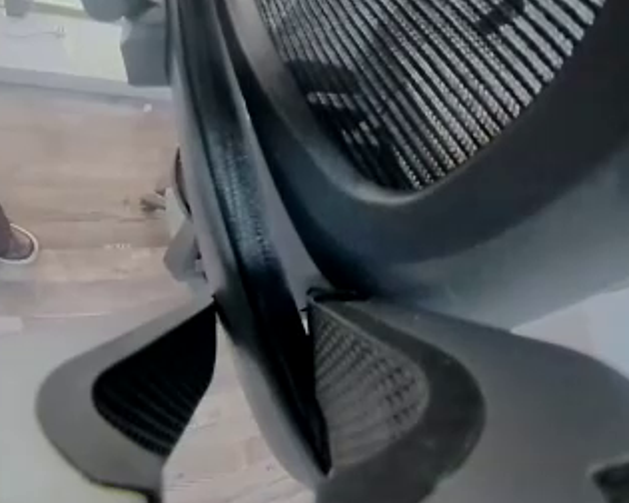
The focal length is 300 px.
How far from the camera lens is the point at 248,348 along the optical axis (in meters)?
0.10

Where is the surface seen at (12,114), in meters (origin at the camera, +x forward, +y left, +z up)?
(0.641, 1.022, 0.383)

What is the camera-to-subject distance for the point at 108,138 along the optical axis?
34.51 inches

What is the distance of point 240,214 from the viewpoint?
0.10 metres

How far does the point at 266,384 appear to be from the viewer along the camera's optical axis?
10.4 cm

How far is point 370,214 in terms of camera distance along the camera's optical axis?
0.333ft

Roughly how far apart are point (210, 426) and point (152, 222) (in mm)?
742

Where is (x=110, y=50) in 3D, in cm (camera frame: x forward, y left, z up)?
(81.1, 78.8, 73.2)

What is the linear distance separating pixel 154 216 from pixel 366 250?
1045mm

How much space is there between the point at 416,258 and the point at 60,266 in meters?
1.04

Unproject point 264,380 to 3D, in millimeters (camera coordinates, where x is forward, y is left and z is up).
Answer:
(104, 16, -44)

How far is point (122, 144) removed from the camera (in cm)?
90.9

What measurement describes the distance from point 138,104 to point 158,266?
2.110 ft

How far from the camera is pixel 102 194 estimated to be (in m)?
0.86

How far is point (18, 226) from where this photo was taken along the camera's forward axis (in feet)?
2.21

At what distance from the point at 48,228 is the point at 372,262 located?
105.3cm

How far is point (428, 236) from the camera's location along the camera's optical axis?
0.308 ft

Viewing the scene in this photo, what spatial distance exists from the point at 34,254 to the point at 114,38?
885 millimetres
